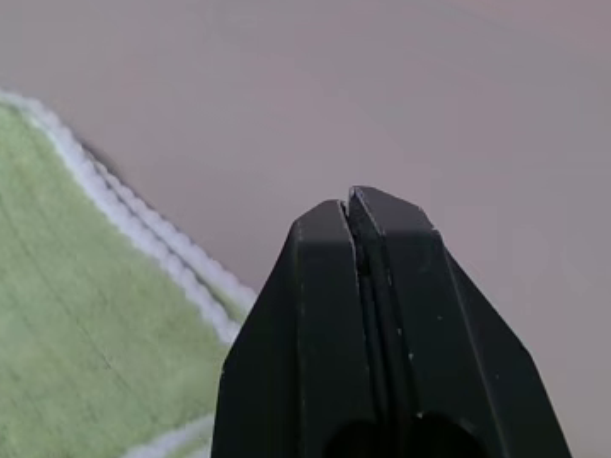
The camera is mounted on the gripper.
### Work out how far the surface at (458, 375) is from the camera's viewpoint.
Approx. 63 mm.

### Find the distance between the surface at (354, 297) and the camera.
Approx. 69 mm.

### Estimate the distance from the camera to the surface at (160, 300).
Approx. 237 mm.

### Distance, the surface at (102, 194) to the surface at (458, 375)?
Approx. 243 mm.

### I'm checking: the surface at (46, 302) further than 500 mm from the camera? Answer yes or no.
No.

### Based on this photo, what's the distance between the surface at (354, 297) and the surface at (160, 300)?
Approx. 177 mm.

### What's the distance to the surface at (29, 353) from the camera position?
Approx. 215 mm.

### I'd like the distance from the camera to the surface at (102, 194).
Approx. 282 mm.

